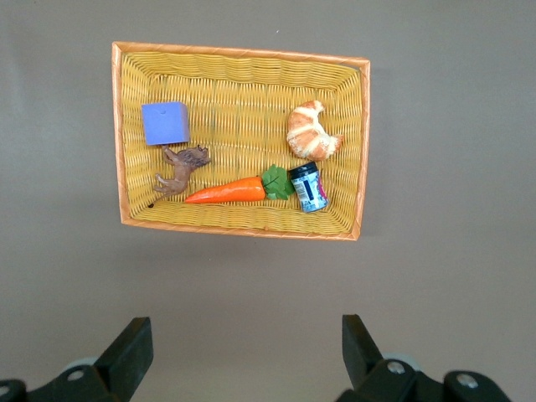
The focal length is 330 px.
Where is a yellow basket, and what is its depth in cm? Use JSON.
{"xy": [240, 94], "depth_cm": 54.8}
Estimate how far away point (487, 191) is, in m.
0.572
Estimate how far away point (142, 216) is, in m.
0.531
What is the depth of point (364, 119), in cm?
49.9
